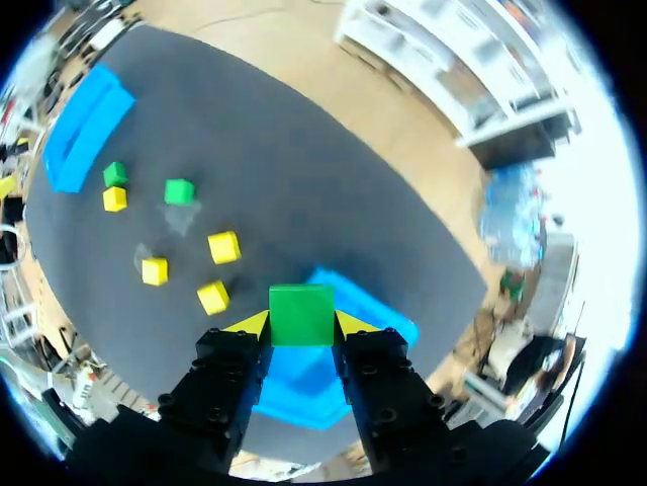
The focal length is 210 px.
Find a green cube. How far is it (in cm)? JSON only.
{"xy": [301, 315], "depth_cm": 10.3}
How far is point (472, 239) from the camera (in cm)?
113.5
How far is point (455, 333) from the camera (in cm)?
33.9
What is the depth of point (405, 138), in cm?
104.1
